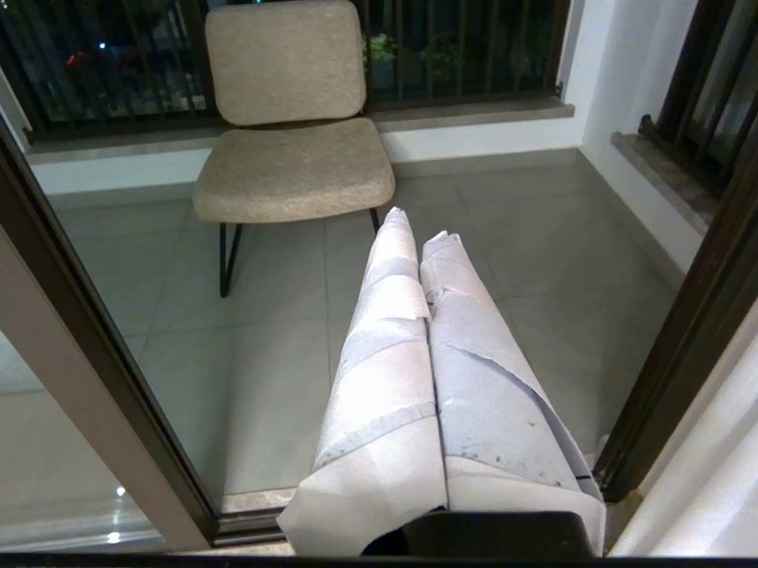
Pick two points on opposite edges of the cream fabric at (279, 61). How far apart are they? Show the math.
Physical size ≈ 51.5 cm
Edge pixels: (212, 67), (361, 55)
Apparent size = sqrt((361 - 212)^2 + (67 - 55)^2) = 149 px
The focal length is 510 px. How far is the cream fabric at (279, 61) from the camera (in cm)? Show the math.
Distance = focal length * physical size / apparent size = 510 * 51.5 / 149 = 176.3 cm
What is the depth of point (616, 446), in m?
1.06
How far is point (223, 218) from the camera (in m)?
1.52
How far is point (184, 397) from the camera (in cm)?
149.3
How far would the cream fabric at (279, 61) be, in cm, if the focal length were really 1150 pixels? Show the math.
Distance = focal length * physical size / apparent size = 1150 * 51.5 / 149 = 397.5 cm
